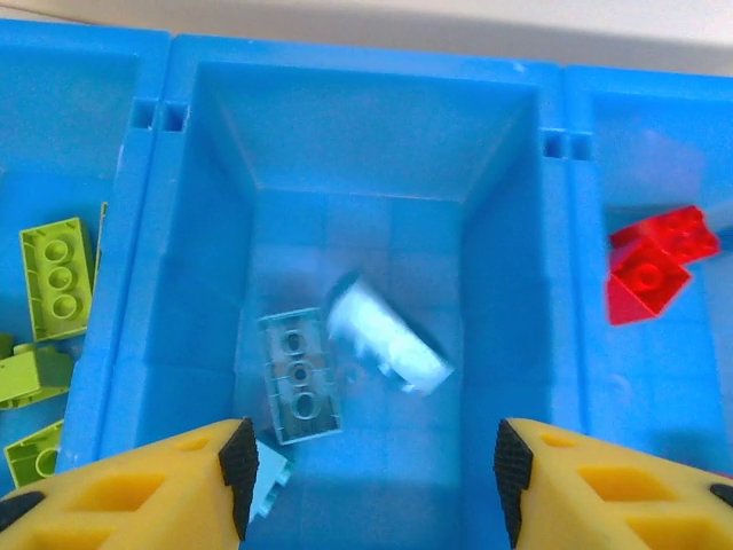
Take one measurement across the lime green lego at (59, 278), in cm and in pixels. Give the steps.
Actual size ≈ 6.3 cm
Edges: (52, 224), (67, 336)
Size in the image = √((67 − 52)² + (336 − 224)²) = 113 px
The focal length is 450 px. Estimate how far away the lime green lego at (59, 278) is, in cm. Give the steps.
Depth = focal length × actual size / size in the image = 450 × 6.3 / 113 = 25.1 cm
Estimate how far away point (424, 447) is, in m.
0.242
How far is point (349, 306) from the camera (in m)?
0.221
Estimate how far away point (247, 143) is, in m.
0.217
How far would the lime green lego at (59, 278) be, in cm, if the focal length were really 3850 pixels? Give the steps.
Depth = focal length × actual size / size in the image = 3850 × 6.3 / 113 = 214.6 cm
